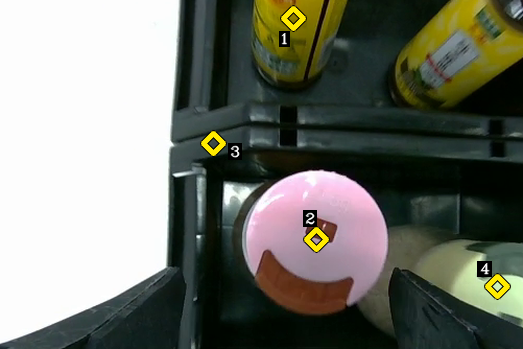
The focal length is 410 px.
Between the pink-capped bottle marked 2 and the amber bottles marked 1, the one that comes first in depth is the pink-capped bottle.
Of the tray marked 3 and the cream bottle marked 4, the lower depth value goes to the cream bottle.
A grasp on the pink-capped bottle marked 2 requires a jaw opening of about 4.6cm.
